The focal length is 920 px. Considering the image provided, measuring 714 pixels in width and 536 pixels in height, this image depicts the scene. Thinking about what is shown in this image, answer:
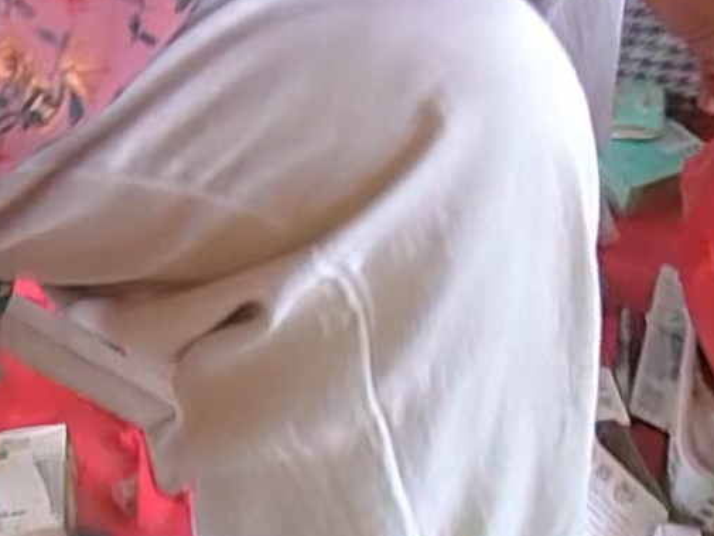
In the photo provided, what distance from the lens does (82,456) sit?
670 mm

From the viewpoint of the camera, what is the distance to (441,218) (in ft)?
0.749

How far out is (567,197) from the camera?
0.780 feet

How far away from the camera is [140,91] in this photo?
243 mm

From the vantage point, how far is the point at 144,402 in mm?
642

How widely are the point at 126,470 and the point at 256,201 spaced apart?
46.7cm

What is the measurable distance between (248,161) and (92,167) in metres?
0.047

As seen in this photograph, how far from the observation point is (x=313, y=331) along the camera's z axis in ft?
0.850

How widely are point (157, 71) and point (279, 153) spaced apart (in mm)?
42

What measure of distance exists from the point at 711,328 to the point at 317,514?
0.346m

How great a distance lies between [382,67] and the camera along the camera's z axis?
227 millimetres

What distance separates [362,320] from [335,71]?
0.218ft

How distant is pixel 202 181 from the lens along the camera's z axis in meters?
0.247

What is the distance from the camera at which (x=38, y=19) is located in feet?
0.697

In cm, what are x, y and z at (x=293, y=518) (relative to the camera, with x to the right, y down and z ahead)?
(-2.2, 8.1, 31.2)

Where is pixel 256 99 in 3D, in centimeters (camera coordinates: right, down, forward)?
(-2.6, -4.4, 23.4)

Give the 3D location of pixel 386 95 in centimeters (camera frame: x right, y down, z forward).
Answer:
(0.7, -4.3, 22.5)
